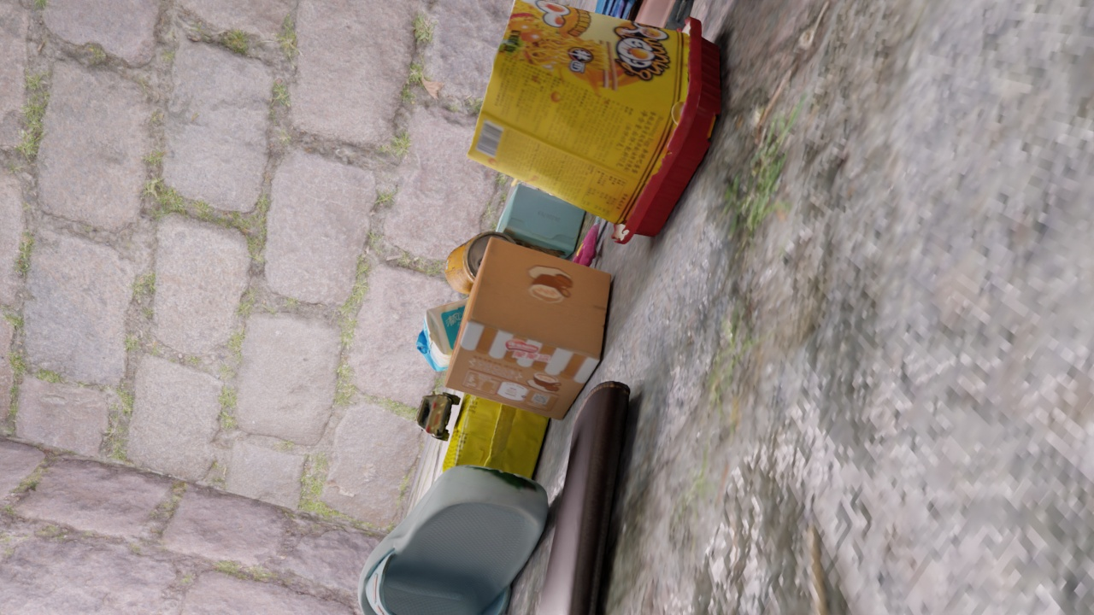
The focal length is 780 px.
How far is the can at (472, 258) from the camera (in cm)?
83.5
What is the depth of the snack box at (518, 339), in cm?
56.8
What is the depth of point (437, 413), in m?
0.708
